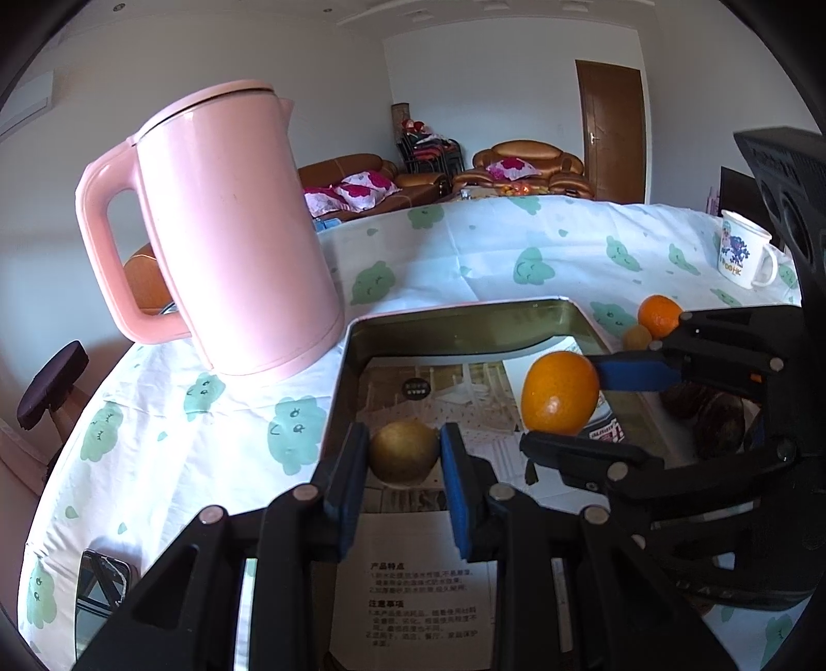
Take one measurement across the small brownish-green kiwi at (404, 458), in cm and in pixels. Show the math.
Real size ≈ 2.6 cm
Opposite edges: (404, 418), (404, 488)
Size in the image = 488 - 418 = 70 px
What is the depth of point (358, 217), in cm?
207.9
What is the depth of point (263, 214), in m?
0.184
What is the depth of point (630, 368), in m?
0.111
